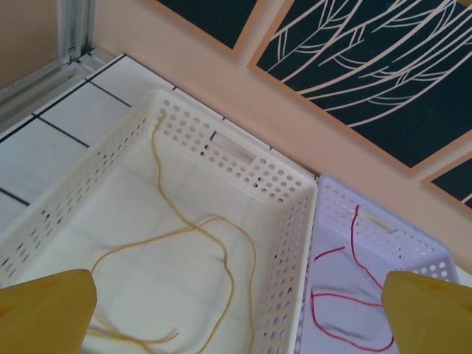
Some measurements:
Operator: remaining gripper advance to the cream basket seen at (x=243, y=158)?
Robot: Approximately 30.5 centimetres
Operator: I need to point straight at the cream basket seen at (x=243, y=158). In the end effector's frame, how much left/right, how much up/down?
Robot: 0.9 centimetres right, 8.1 centimetres down
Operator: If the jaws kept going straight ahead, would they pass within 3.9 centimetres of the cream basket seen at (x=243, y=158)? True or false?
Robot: False
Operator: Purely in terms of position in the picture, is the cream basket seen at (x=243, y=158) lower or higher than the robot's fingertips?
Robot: Higher
